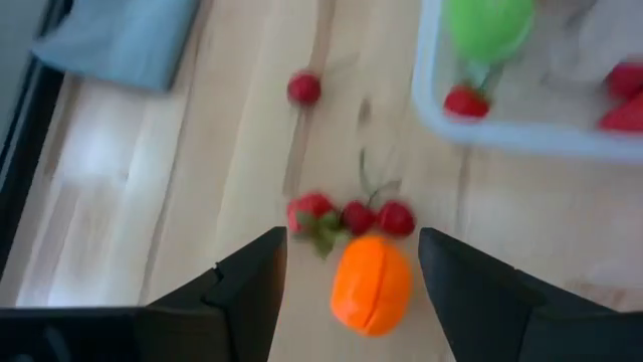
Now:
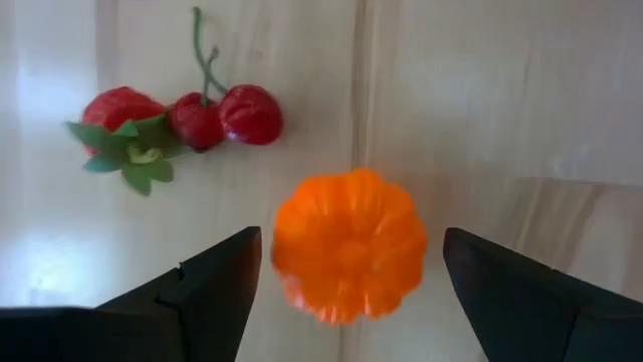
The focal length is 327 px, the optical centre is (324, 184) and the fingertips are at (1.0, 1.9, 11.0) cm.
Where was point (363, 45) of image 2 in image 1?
[464, 188]
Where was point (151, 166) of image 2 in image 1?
[330, 241]
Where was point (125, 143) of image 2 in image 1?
[320, 225]
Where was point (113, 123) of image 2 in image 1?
[316, 212]
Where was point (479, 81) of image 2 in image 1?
[538, 218]
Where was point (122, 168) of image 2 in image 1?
[313, 240]
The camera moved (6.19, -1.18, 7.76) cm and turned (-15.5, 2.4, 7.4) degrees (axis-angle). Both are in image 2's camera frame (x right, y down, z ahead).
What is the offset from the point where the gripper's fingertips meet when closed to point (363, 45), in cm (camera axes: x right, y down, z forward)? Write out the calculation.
Match in image 1: (464, 188)
Lens distortion: small
Without the rotation = (464, 188) rotated by (15.5, -2.4, -7.4) degrees = (447, 81)
Shift in x = 447 - 363 = 84 px
Pixels from centre = 447 - 324 = 123 px
Depth = (focal length * move right - pixels from centre * move ahead) / shift = (327 * 6.19 - 123 * 7.76) / 84 = (2024.13 - 954.48) / 84 = 1069.65 / 84 = 12.7 cm
Right of the camera = (x - centre x) * depth / focal length = (363 - 324) * 12.7 / 327 = 1.5 cm
Down from the camera = (y - centre y) * depth / focal length = (45 - 184) * 12.7 / 327 = -5.4 cm
Offset = (right, down, depth) - fingertips = (1.5, -5.4, 12.7) - (1.0, 1.9, 11.0) = (0.5, -7.3, 1.7) cm
If I closed now, would that point be between the fingertips? no
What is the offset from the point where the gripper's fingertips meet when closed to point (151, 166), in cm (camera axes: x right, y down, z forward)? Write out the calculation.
Match in image 1: (330, 241)
Lens distortion: small
Without the rotation = (330, 241) rotated by (15.5, -2.4, -7.4) degrees = (318, 152)
Shift in x = 318 - 151 = 167 px
Pixels from centre = 318 - 324 = -6 px
Depth = (focal length * move right - pixels from centre * move ahead) / shift = (327 * 6.19 - (-6) * 7.76) / 167 = (2024.13 - (-46.56)) / 167 = 2070.69 / 167 = 12.4 cm
Right of the camera = (x - centre x) * depth / focal length = (151 - 324) * 12.4 / 327 = -6.6 cm
Down from the camera = (y - centre y) * depth / focal length = (166 - 184) * 12.4 / 327 = -0.7 cm
Offset = (right, down, depth) - fingertips = (-6.6, -0.7, 12.4) - (1.0, 1.9, 11.0) = (-7.6, -2.6, 1.4) cm
If I closed now, would that point be between the fingertips? no
